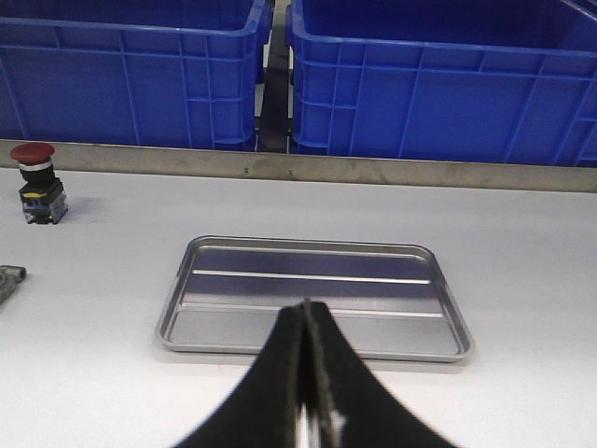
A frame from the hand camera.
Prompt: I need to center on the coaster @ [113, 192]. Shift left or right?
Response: No coaster in view, so I can't say.

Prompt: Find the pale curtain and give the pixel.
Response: I can't answer that: there isn't a pale curtain in the photo.

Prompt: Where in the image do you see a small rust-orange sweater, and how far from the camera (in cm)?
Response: I can't spot any small rust-orange sweater.

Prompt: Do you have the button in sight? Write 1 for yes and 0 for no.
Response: 1

